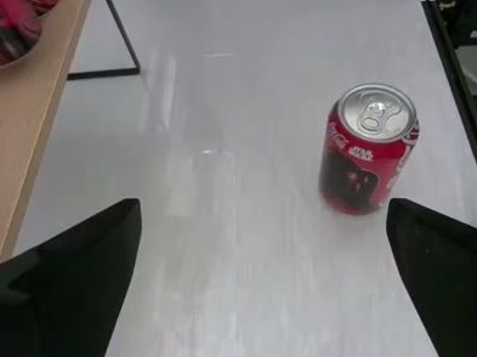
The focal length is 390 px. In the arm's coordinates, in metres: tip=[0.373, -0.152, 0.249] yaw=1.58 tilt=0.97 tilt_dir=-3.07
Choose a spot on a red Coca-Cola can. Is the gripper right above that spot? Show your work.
Red Coca-Cola can: at (373, 129)
Where the gripper would land: (267, 351)
Gap right in the image ≈ 0.082 m
Gap up in the image ≈ 0.120 m
Image right, in the arm's axes = (cos(yaw), sin(yaw)) = (cos(1.58), sin(1.58)) = (-0.009, 1.000)
Image up, in the arm's axes = (-sin(yaw), cos(yaw)) = (-1.000, -0.009)
Move = gap right × image right + gap up × image up = 0.082 × (-0.009, 1.000) + 0.120 × (-1.000, -0.009) = (-0.121, 0.081) m
Goal = tip + move = (0.373, -0.152) + (-0.121, 0.081) = (0.252, -0.071) m
Length of the move = √((-0.121)² + 0.081²) = 0.146 m
Lined up (within 0.02 m)? 0.146 ≥ 0.02, so no
